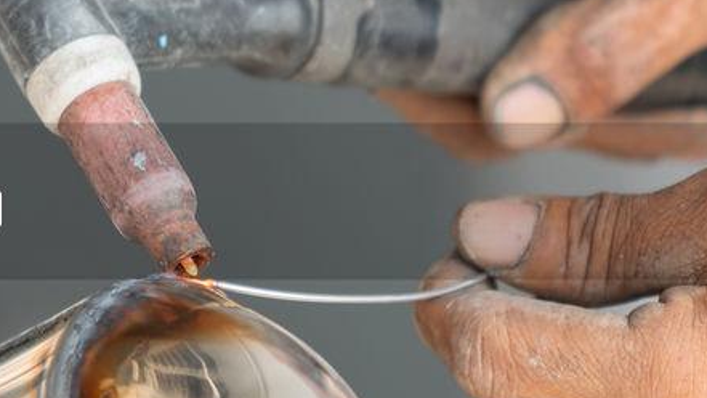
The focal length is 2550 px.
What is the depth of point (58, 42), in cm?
49.0
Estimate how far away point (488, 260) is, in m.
0.56
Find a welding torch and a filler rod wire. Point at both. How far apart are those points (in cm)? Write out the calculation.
Welding torch: pixel (268, 12), depth ≈ 54.5 cm
Filler rod wire: pixel (348, 297), depth ≈ 55.9 cm
Difference across the image ≈ 6.4 cm
Depth difference = 55.9 − 54.5 = 1.4 cm
Straight-line distance = √(difference across the image² + depth difference²) = √(6.4² + 1.4²) = 6.6 cm
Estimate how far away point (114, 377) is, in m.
0.46
